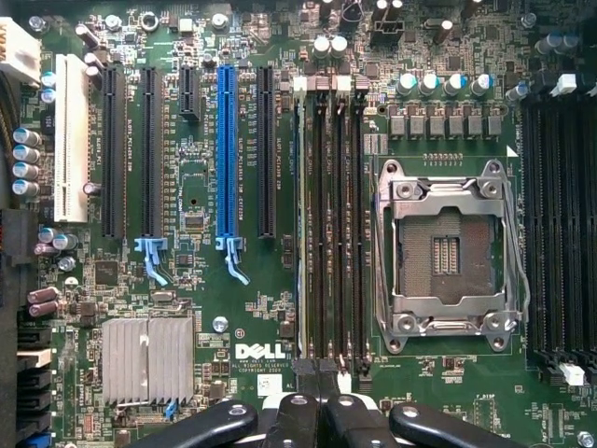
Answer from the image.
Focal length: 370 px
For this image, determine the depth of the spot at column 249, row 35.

20.3cm.

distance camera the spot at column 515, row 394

Estimated at 19.7cm.

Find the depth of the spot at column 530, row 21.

Looks like 20.2cm.

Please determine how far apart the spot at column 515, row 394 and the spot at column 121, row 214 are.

About 23.4cm apart.

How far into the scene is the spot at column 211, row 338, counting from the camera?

That's 19.7cm.

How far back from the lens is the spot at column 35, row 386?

It's about 18.9cm away.

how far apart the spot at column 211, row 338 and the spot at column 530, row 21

About 24.8cm.

